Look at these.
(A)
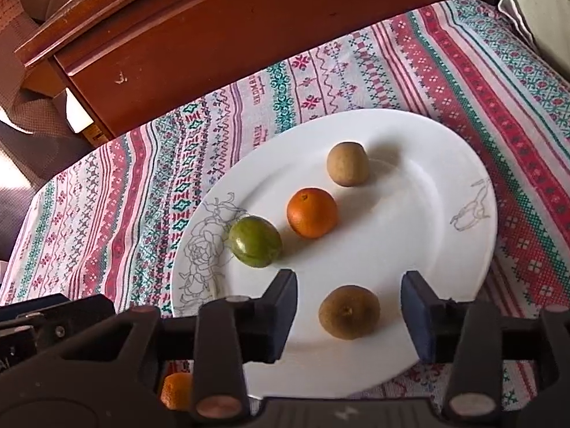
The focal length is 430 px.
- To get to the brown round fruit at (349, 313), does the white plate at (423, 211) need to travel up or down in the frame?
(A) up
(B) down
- (B) down
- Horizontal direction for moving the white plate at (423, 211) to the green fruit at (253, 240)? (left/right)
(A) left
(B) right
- (A) left
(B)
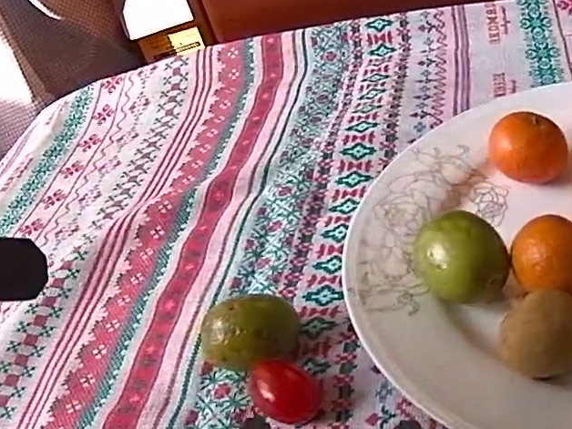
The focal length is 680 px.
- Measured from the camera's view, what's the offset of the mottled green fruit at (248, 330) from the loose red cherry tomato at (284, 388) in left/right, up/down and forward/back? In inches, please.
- 0.5 inches left; 0.7 inches up; 0.5 inches forward.
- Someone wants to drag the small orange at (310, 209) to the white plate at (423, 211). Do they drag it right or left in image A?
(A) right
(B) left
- (A) right
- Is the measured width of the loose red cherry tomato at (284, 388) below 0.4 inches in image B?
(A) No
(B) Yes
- (A) No
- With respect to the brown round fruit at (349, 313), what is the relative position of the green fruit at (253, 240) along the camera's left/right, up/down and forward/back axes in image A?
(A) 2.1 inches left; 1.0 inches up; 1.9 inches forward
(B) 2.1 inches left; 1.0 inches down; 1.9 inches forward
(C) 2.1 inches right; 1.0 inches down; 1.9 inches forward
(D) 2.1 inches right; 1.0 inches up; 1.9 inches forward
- (A) 2.1 inches left; 1.0 inches up; 1.9 inches forward
